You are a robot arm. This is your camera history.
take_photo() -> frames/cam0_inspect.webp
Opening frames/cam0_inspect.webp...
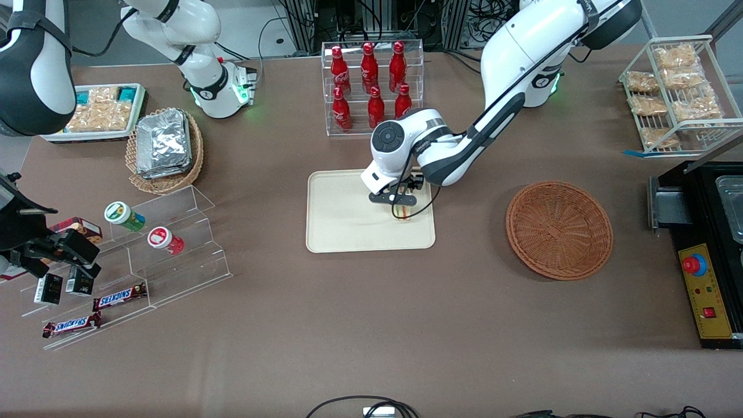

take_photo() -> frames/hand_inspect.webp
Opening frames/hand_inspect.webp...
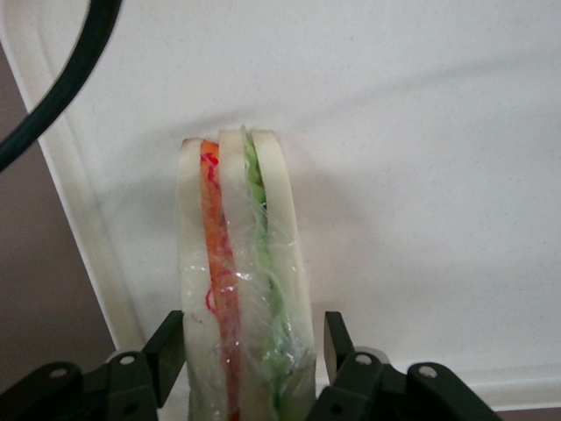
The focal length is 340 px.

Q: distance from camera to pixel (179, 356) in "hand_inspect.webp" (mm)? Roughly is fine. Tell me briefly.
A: Pixel (179, 356) in "hand_inspect.webp" sits about 142 millimeters away.
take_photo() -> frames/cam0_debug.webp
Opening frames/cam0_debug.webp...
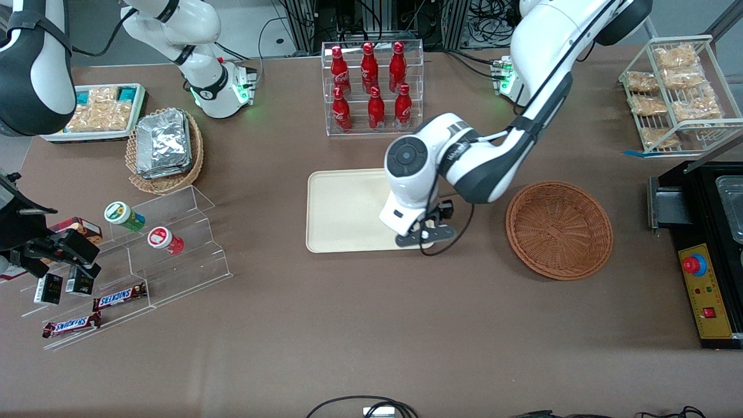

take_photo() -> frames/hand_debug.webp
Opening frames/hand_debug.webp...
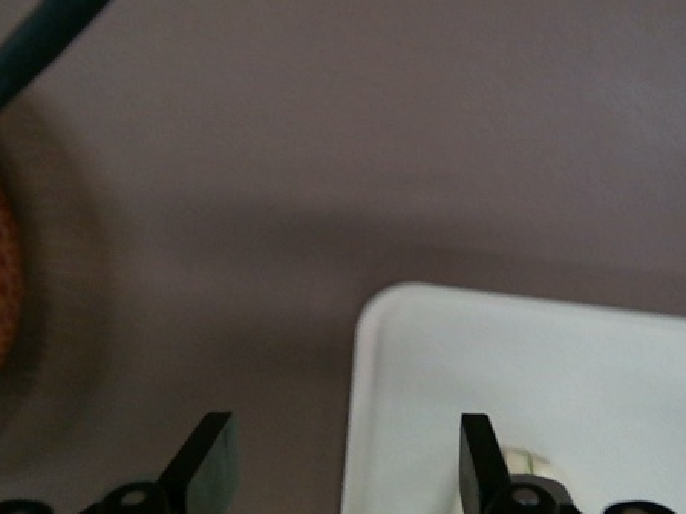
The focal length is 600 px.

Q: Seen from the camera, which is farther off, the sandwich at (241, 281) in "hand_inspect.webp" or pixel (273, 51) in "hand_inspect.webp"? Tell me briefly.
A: Pixel (273, 51) in "hand_inspect.webp" is further.
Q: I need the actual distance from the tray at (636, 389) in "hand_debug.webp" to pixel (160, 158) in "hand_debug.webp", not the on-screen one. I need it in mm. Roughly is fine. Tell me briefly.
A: roughly 299 millimeters
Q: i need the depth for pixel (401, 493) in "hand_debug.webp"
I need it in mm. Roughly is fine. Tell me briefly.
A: The camera is 354 millimeters from pixel (401, 493) in "hand_debug.webp".
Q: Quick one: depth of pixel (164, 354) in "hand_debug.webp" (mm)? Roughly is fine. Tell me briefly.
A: Looks like 382 millimeters.
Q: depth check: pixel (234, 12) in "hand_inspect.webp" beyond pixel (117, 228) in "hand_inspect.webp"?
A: No
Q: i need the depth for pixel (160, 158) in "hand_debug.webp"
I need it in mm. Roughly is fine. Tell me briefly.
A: Close to 359 millimeters.
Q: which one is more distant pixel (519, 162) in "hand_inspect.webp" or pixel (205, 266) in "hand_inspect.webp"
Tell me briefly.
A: My answer is pixel (519, 162) in "hand_inspect.webp".
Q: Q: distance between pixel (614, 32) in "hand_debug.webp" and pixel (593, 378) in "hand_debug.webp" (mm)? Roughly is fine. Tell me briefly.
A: 181 millimeters or so.
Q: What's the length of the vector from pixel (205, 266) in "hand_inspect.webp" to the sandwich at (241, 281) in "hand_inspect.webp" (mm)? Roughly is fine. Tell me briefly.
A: I get 15 millimeters.
